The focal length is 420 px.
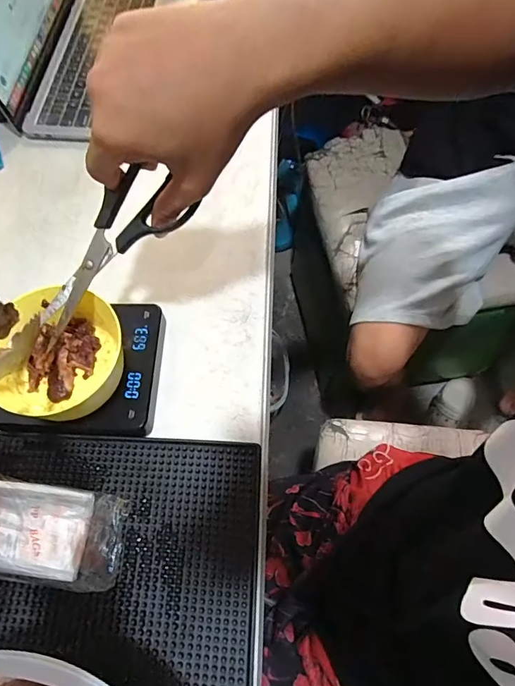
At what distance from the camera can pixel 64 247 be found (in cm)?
46.8

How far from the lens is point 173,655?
10.50 inches

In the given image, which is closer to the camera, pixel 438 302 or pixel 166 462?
pixel 166 462

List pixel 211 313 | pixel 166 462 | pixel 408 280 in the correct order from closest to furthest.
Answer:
1. pixel 166 462
2. pixel 211 313
3. pixel 408 280

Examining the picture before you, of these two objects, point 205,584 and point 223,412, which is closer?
point 205,584

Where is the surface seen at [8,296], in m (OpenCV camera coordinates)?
(-0.271, -0.045, 0.438)

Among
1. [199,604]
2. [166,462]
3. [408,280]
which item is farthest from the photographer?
[408,280]

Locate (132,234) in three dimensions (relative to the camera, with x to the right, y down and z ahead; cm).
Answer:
(-9.5, -7.5, 31.9)

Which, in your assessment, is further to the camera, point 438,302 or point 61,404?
point 438,302

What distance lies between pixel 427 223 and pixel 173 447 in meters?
0.572

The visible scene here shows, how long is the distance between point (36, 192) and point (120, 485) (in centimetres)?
37.5

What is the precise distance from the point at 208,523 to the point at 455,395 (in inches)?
39.03

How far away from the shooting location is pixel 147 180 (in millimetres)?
313

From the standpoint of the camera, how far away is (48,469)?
33.4 cm

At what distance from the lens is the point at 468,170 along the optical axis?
765 millimetres

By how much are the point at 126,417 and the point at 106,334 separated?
0.273ft

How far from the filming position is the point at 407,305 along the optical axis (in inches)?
27.47

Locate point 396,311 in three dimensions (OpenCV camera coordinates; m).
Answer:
(0.210, -0.036, 0.696)

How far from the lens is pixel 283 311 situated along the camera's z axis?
51.54 inches

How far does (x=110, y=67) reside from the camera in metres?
0.246

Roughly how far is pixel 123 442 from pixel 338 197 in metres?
0.712

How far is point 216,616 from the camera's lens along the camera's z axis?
0.282 metres

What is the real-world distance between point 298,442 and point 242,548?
32.52 inches
